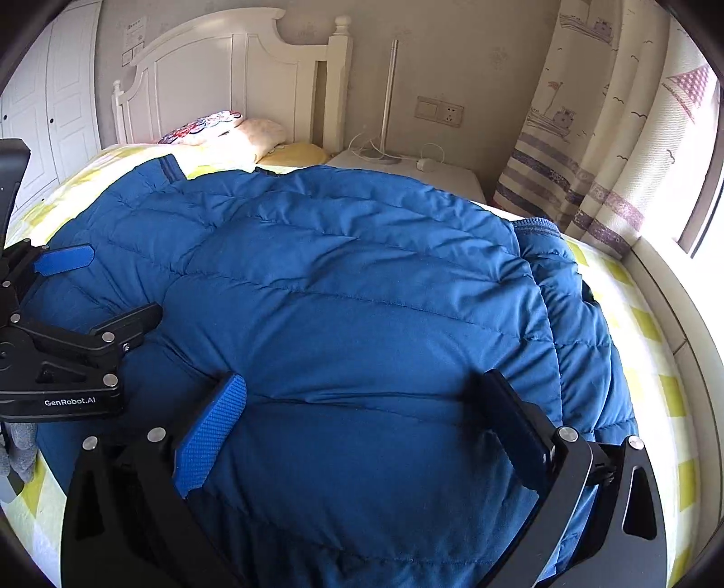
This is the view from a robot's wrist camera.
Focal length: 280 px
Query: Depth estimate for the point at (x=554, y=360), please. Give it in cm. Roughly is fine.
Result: 11 cm
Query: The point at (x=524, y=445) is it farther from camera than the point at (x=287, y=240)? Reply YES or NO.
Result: NO
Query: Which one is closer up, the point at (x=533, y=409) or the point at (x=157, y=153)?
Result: The point at (x=533, y=409)
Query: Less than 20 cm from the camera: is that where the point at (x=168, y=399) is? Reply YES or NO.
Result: YES
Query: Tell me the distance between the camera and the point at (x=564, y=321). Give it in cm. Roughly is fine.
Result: 13 cm
